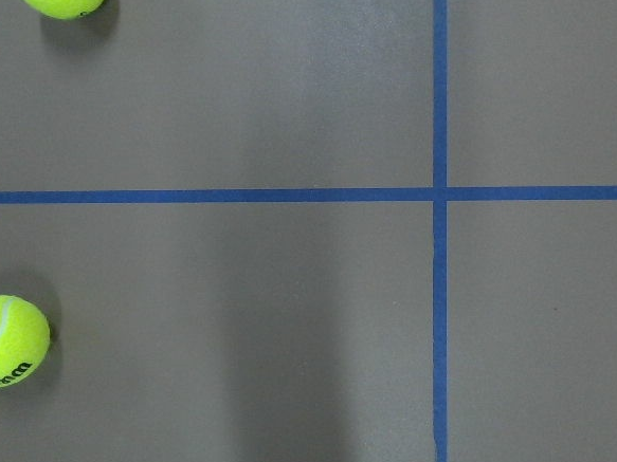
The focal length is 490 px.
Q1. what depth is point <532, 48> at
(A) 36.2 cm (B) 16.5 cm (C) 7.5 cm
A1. (A)

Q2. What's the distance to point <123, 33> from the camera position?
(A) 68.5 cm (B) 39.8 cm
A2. (B)

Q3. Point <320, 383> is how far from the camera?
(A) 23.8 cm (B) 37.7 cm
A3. (B)

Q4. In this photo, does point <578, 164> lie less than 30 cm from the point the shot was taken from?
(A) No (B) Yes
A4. (A)

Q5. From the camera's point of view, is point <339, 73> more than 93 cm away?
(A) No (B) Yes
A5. (A)

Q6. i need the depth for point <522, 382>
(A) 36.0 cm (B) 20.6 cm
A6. (A)

